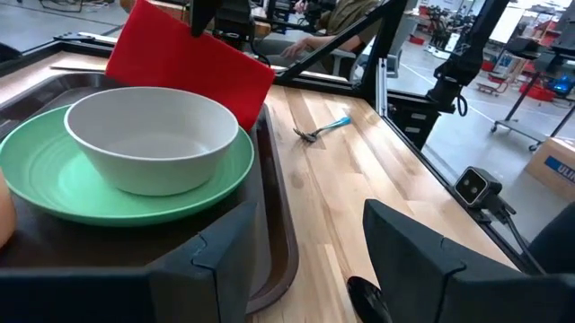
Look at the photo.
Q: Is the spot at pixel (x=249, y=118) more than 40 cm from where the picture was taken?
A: Yes.
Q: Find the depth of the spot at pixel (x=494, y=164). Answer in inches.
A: The camera is 120.1 in from the spot at pixel (x=494, y=164).
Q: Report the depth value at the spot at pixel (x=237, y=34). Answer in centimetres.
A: 69.4 cm or so.
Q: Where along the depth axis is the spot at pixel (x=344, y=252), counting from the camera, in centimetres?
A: That's 31.3 cm.
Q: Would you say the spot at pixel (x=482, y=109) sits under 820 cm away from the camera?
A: Yes.
